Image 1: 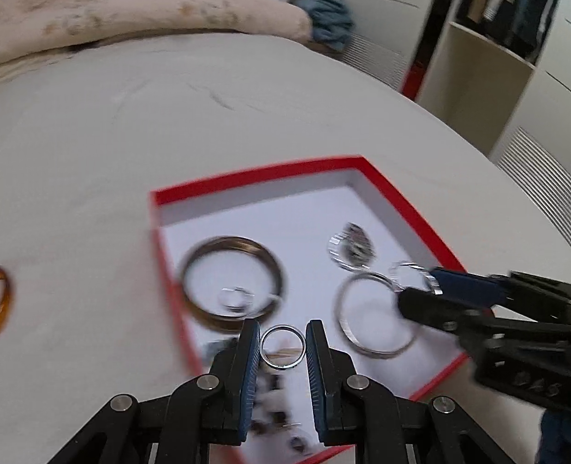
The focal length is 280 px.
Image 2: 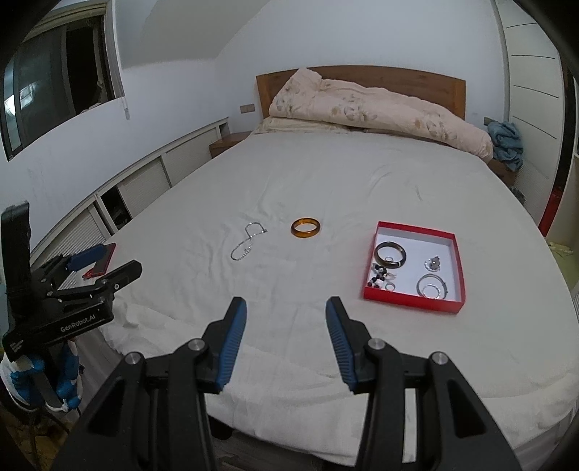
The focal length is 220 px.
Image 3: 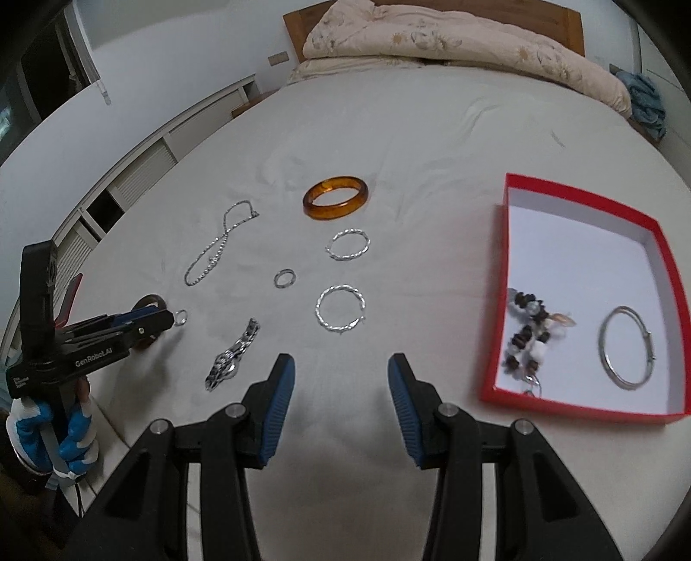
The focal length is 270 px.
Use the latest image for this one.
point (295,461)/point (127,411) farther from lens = Point (127,411).
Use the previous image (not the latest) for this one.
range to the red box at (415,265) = 42.1 cm.
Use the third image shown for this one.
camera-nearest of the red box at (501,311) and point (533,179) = The red box at (501,311).
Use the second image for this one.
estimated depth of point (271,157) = 106.9 cm.
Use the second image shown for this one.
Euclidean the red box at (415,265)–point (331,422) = 35.2 cm.
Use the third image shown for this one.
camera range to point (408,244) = 22.4 cm.
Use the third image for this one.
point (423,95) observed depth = 49.8 cm.
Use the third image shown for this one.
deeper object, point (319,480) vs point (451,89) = Point (451,89).
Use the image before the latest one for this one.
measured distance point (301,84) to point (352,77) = 42.3 cm.
